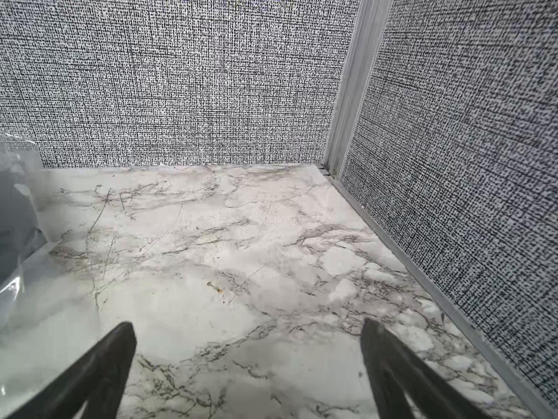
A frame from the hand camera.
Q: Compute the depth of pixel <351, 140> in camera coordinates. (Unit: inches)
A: 19.0 in
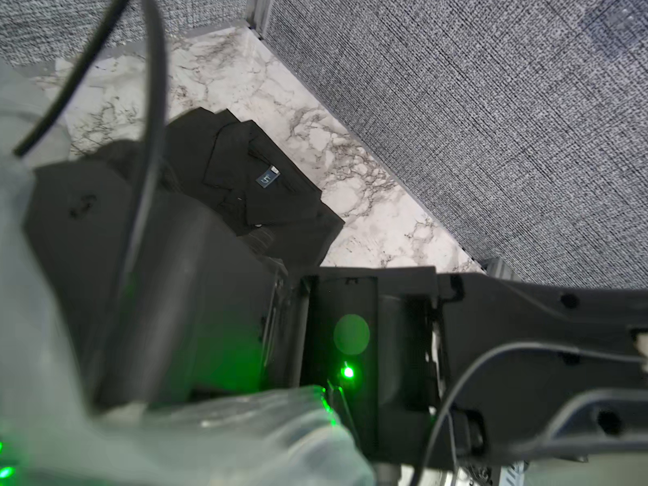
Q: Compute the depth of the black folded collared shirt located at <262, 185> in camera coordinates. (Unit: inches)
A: 15.4 in
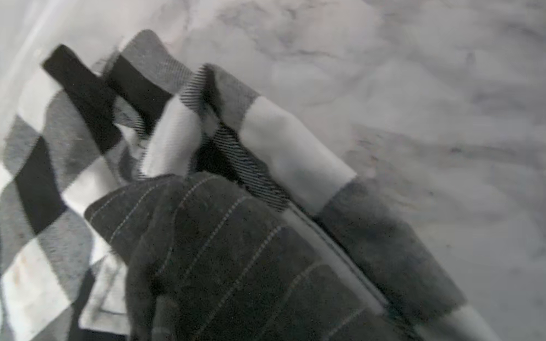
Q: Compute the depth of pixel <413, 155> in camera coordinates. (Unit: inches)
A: 7.0 in
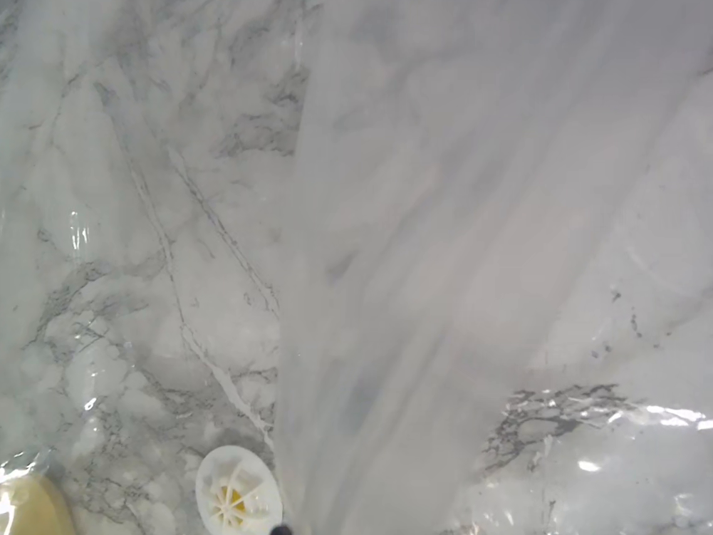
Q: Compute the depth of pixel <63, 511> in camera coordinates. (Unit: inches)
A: 11.2 in
